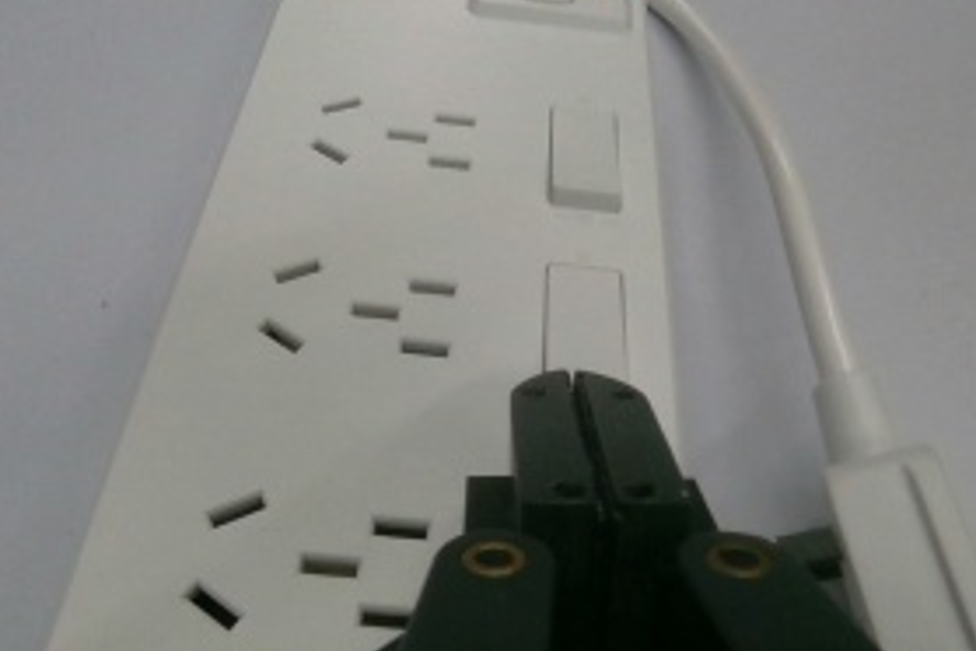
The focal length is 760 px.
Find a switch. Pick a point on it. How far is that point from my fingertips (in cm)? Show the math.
Where the fingertips would meet: pixel (562, 439), depth ≈ 11.2 cm
Switch: pixel (585, 316), depth ≈ 12.8 cm
Forward = object depth − fingertip depth = 12.8 − 11.2 = 1.6 cm
Right of the fingertips ≈ 0.5 cm
Down from the fingertips ≈ -2.0 cm
Straight-line distance = √(forward² + right² + down²) = √(1.6² + 0.5² + (-2.0)²) = 2.6 cm
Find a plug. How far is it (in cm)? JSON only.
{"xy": [911, 540], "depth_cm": 10.3}
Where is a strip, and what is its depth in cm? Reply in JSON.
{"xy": [351, 309], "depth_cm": 12.6}
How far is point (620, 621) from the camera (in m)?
0.08
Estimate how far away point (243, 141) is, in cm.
14.3
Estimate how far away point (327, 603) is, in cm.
10.0
